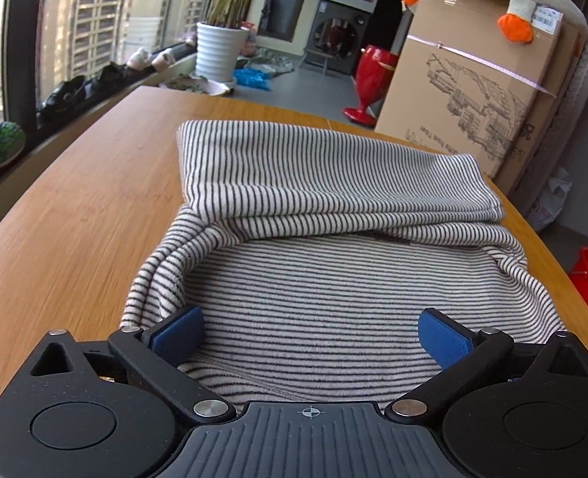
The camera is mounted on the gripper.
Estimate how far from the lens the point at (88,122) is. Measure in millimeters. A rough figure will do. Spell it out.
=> Nine hundred sixty-one millimetres.
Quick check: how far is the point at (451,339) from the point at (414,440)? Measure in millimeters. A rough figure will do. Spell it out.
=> Sixty-five millimetres.
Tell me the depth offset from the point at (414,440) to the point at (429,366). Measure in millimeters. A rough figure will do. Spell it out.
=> One hundred twelve millimetres.
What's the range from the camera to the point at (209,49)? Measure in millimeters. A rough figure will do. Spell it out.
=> One thousand seven hundred thirteen millimetres.
